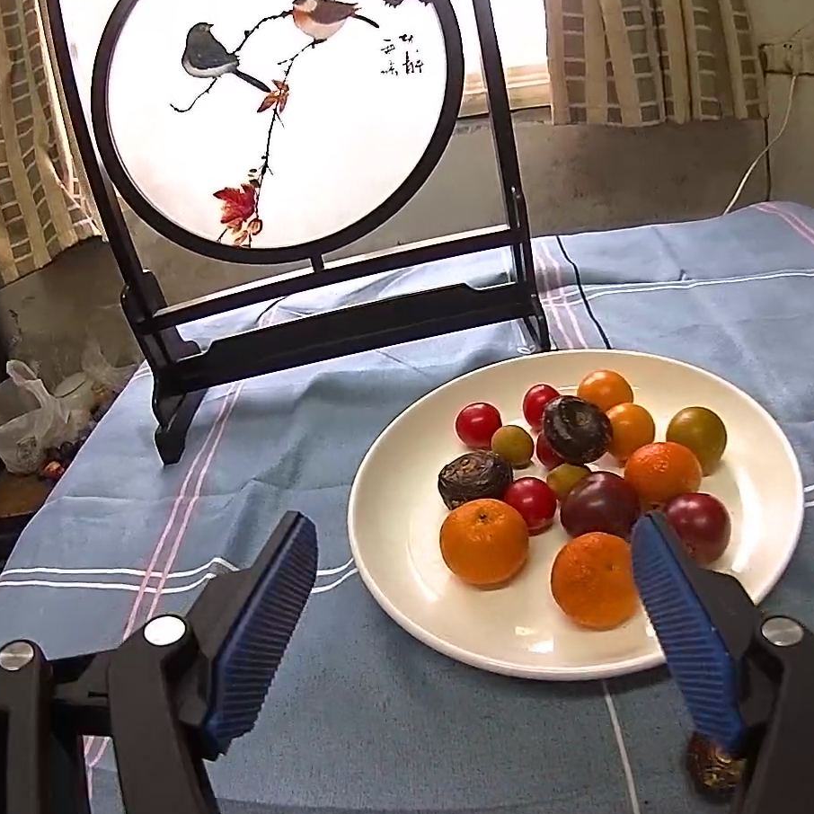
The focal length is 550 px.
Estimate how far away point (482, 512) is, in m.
0.269
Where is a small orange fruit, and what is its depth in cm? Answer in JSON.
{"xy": [482, 535], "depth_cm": 26.1}
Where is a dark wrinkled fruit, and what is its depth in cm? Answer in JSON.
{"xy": [578, 429], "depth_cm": 30.2}
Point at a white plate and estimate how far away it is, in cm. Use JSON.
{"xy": [513, 629], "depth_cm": 24.8}
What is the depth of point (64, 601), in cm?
28.9
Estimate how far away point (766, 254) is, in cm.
56.4
